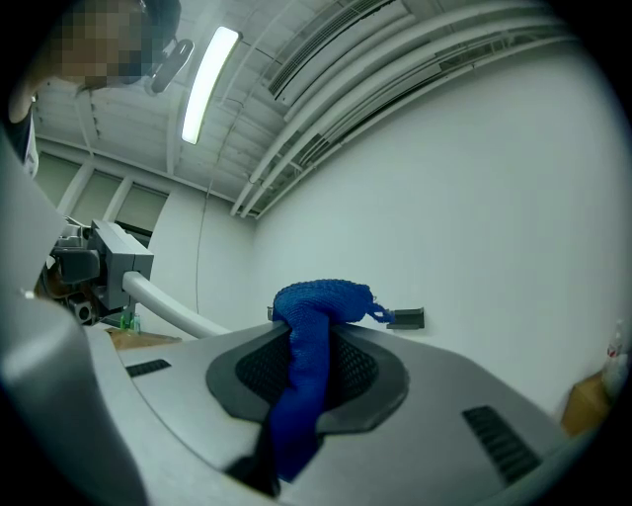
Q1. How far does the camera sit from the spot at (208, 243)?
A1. 193.9 centimetres

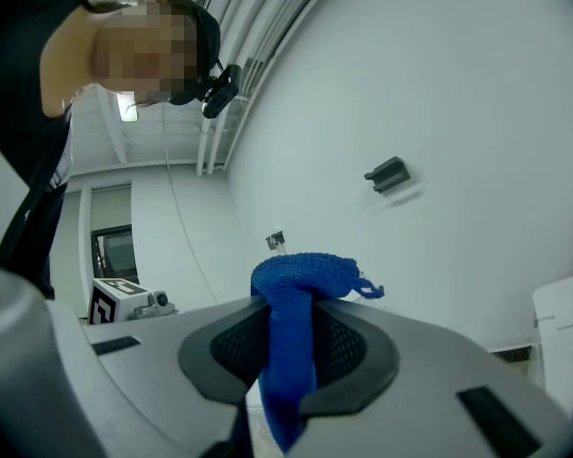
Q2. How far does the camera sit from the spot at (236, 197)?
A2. 235.5 centimetres

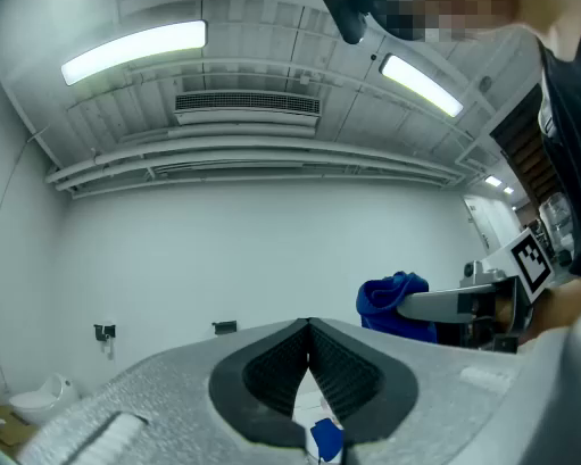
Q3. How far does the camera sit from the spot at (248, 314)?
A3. 127.2 centimetres

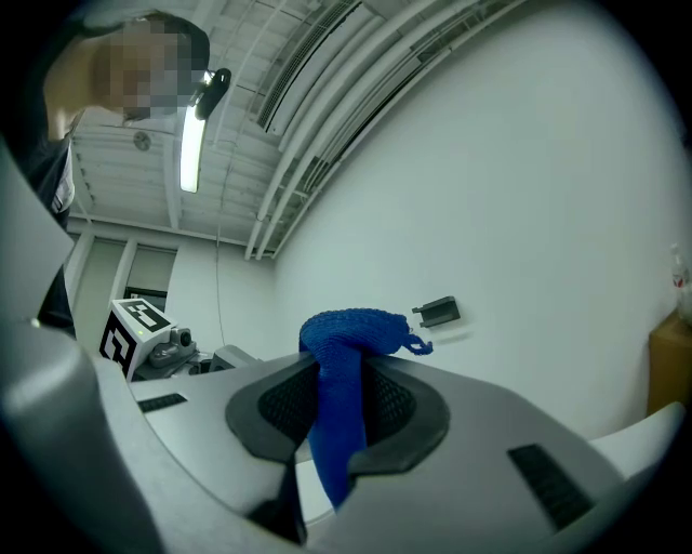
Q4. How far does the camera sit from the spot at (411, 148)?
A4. 83.2 centimetres

